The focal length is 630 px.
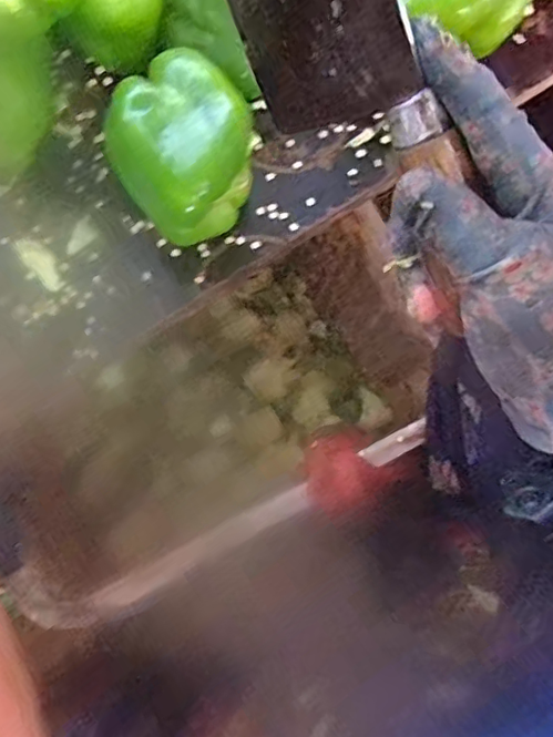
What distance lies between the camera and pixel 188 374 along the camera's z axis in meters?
0.626

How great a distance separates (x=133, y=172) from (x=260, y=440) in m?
0.302

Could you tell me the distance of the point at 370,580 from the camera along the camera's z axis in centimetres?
61.4

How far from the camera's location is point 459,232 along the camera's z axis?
0.744 ft

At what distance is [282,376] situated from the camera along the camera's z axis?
0.589 m

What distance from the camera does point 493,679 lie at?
577 mm

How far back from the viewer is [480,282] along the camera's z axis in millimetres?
232

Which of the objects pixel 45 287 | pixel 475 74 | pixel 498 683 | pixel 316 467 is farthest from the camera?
pixel 498 683

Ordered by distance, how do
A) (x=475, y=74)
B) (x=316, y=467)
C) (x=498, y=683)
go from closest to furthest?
1. (x=475, y=74)
2. (x=316, y=467)
3. (x=498, y=683)

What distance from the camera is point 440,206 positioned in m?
0.225

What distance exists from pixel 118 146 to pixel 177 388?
310mm

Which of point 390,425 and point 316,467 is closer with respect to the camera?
point 316,467

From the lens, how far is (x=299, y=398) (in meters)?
0.570

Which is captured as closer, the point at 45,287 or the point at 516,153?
the point at 516,153

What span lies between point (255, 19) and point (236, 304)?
0.406 meters

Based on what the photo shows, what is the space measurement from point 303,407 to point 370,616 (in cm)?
22.3

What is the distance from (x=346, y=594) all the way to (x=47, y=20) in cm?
53.1

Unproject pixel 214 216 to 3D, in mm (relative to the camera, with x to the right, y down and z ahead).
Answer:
(-36, -87, 358)

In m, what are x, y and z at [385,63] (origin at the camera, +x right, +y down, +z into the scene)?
(0.039, -0.111, 0.232)

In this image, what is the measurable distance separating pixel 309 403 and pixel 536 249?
0.352 m

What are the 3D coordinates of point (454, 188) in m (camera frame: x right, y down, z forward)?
(0.063, -0.064, 0.227)

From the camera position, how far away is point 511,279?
0.747 feet

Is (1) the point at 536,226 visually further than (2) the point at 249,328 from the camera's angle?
No
